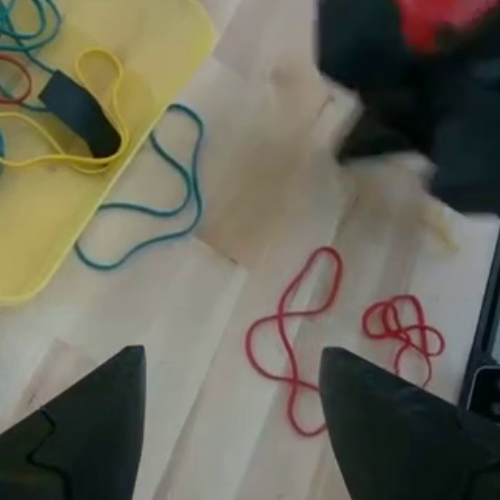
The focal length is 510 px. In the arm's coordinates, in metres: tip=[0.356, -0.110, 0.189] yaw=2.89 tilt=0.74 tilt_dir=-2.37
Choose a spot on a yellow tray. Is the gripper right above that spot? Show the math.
Yellow tray: at (0, 234)
Where the gripper would land: (65, 396)
Gap right in the image ≈ -0.040 m
Gap up in the image ≈ 0.084 m
Image right, in the arm's axes = (cos(yaw), sin(yaw)) = (cos(2.89), sin(2.89)) = (-0.969, 0.249)
Image up, in the arm's axes = (-sin(yaw), cos(yaw)) = (-0.249, -0.969)
Move = gap right * image right + gap up * image up = -0.040 * (-0.969, 0.249) + 0.084 * (-0.249, -0.969) = (0.018, -0.091) m
New position = tip + move = (0.356, -0.110) + (0.018, -0.091) = (0.374, -0.201) m
Length of the move = sqrt(0.018^2 + (-0.091)^2) = 0.093 m
Lined up (within 0.02 m)? 0.093 >= 0.02, so no
